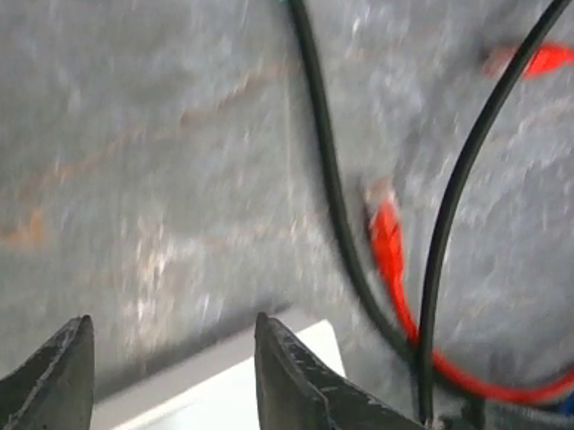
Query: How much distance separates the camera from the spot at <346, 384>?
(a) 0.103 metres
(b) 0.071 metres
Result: a
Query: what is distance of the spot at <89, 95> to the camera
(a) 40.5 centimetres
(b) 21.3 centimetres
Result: b
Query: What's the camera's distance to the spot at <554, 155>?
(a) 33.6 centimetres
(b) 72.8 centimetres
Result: a
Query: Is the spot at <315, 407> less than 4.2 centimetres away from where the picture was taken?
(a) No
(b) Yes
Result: a
